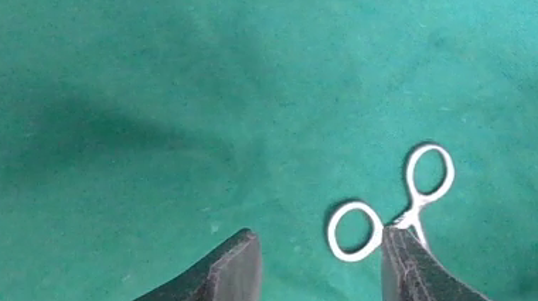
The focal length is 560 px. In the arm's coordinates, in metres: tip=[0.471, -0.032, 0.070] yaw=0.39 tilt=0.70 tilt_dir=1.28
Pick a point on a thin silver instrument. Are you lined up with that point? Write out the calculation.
Thin silver instrument: pixel (367, 248)
Going straight down, the gripper lands at: (258, 183)
Offset right in the image ≈ 0.043 m
Offset up in the image ≈ -0.036 m
Image right, in the arm's axes = (cos(yaw), sin(yaw)) = (cos(0.39), sin(0.39)) = (0.925, 0.380)
Image up, in the arm's axes = (-sin(yaw), cos(yaw)) = (-0.380, 0.925)
Move = offset right × image right + offset up × image up = 0.043 × (0.925, 0.380) + (-0.036) × (-0.380, 0.925) = (0.053, -0.017) m
Target = tip + move = (0.471, -0.032) + (0.053, -0.017) = (0.524, -0.049) m
Distance to move = √(0.053² + (-0.017)²) = 0.056 m
Lined up (within 0.02 m)? 0.056 ≥ 0.02, so no
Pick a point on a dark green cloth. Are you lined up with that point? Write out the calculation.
Dark green cloth: pixel (169, 37)
Going straight down, the gripper lands at: (258, 183)
Offset right in the image ≈ -0.025 m
Offset up in the image ≈ 0.050 m
Image right, in the arm's axes = (cos(yaw), sin(yaw)) = (cos(0.39), sin(0.39)) = (0.925, 0.380)
Image up, in the arm's axes = (-sin(yaw), cos(yaw)) = (-0.380, 0.925)
Move = offset right × image right + offset up × image up = -0.025 × (0.925, 0.380) + 0.050 × (-0.380, 0.925) = (-0.042, 0.037) m
Target = tip + move = (0.471, -0.032) + (-0.042, 0.037) = (0.429, 0.005) m
Distance to move = √((-0.042)² + 0.037²) = 0.056 m
Lined up (within 0.02 m)? 0.056 ≥ 0.02, so no
